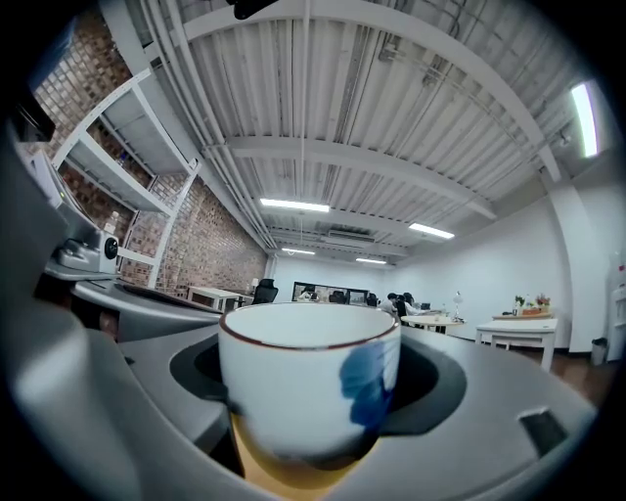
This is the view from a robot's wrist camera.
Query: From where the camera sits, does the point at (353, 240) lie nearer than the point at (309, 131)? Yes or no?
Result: no
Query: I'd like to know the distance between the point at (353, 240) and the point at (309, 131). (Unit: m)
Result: about 2.74 m
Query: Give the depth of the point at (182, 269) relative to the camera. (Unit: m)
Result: about 1.61 m
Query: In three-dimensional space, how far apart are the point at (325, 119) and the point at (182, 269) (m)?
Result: about 2.61 m
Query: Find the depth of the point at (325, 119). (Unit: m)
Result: about 1.37 m
